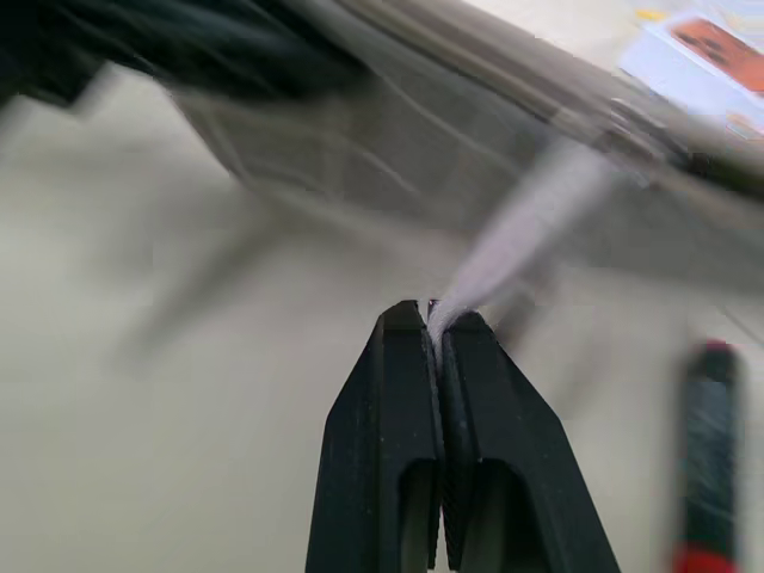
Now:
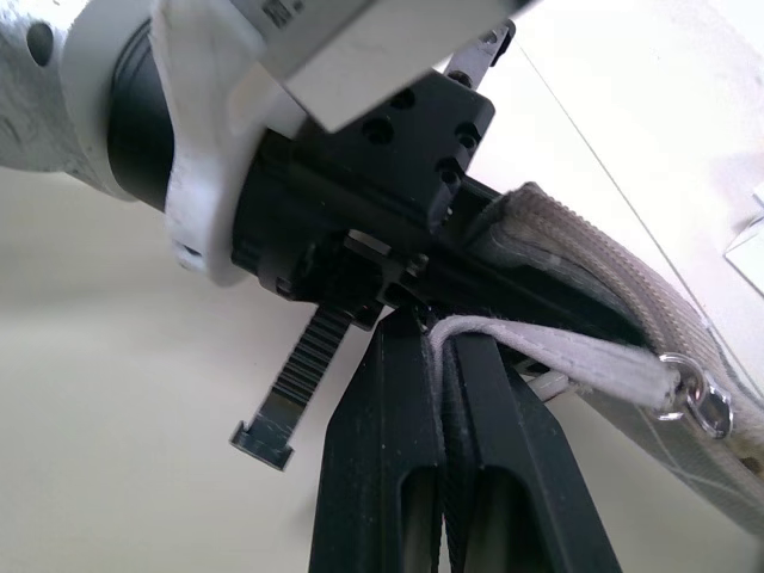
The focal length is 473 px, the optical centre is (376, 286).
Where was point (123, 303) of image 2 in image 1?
out of view
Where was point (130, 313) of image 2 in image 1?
out of view
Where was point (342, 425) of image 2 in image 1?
on the gripper
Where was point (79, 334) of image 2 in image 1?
out of view
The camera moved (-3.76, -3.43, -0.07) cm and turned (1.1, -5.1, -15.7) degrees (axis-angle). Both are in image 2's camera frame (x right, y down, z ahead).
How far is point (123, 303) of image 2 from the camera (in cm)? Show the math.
In image 1: out of view, so can't triangulate
Estimated depth ≈ 15.3 cm
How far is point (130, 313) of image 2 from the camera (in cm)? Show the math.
In image 1: out of view, so can't triangulate
Estimated depth ≈ 15.2 cm
